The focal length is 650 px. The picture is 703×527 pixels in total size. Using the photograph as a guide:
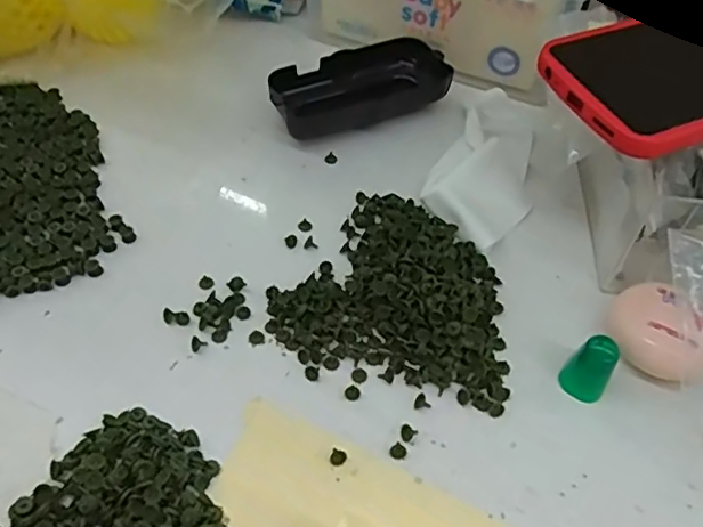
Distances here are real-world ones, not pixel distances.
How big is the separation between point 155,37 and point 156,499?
289mm

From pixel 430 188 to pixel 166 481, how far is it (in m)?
0.199

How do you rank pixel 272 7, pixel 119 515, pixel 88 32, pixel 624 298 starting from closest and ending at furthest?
pixel 119 515
pixel 624 298
pixel 88 32
pixel 272 7

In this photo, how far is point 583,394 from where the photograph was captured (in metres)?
0.291

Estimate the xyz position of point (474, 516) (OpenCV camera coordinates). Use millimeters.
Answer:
(49, 101, 259)

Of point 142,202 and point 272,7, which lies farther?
point 272,7

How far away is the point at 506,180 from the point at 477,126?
44 millimetres

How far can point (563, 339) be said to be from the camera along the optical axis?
0.316 m

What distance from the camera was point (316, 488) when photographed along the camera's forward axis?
0.262m

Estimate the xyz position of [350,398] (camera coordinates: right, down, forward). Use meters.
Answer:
(0.000, 0.060, 0.288)

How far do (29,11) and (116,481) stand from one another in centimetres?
29.8

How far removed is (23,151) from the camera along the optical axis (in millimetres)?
365

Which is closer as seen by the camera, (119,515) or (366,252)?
(119,515)

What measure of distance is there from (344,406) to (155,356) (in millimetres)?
89

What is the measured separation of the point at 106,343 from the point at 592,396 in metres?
0.221

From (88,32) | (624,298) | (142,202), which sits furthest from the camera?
(88,32)

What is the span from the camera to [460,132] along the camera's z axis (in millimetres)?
391

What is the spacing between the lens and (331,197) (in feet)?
1.190

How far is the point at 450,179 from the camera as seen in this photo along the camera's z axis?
0.353m

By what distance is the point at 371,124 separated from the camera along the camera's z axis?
39.4cm

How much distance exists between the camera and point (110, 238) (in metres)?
0.333

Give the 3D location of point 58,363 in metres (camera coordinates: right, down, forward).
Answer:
(-0.131, 0.045, 0.291)

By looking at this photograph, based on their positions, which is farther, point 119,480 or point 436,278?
point 436,278
